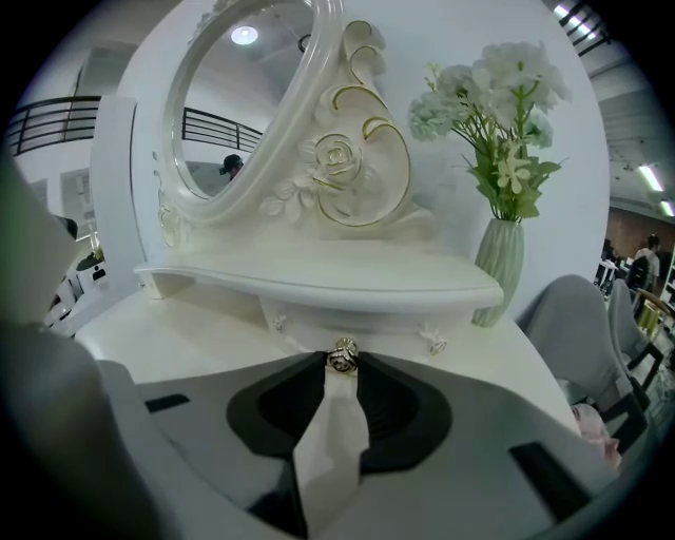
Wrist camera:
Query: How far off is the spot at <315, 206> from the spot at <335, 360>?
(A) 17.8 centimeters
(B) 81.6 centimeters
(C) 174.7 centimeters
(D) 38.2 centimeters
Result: A
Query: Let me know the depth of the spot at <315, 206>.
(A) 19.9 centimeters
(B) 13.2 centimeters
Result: A
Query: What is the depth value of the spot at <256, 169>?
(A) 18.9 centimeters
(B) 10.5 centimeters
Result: A
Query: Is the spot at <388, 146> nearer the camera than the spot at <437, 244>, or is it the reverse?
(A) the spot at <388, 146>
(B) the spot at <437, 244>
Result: A
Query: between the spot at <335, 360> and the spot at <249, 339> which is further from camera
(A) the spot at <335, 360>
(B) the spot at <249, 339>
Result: B
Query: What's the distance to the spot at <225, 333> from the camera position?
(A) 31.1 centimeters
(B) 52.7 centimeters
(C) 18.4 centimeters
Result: C
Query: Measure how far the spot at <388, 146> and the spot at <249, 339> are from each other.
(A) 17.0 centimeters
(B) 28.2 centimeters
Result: B
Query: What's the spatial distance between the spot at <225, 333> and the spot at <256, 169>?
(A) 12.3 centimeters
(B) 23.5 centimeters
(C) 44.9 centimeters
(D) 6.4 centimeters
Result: B
